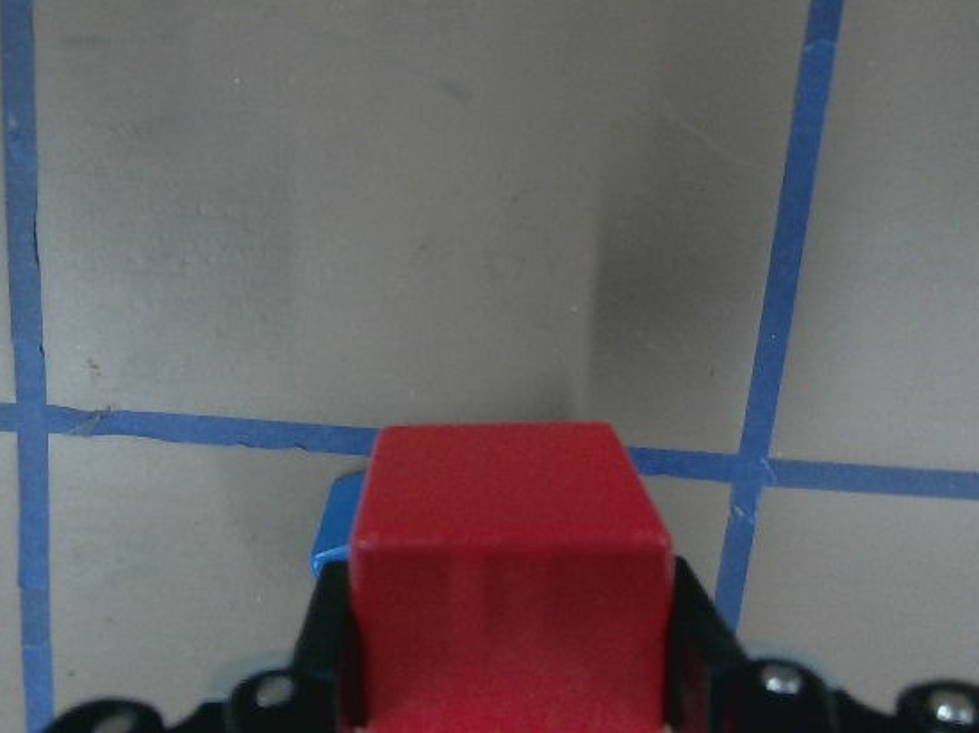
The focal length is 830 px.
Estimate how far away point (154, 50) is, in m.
0.24
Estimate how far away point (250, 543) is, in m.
0.28
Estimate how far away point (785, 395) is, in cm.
26.8
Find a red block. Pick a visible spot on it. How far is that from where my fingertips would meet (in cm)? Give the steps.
Where the fingertips would meet: at (501, 603), depth: about 16.0 cm
Red block: at (514, 562), depth: about 12.9 cm
Forward = object depth - fingertip depth = 12.9 - 16.0 = -3.1 cm
Right of the fingertips: about 0.0 cm
Down from the fingertips: about -1.7 cm
Total distance = sqrt(forward^2 + right^2 + down^2) = sqrt((-3.1)^2 + 0.0^2 + (-1.7)^2) = 3.5 cm
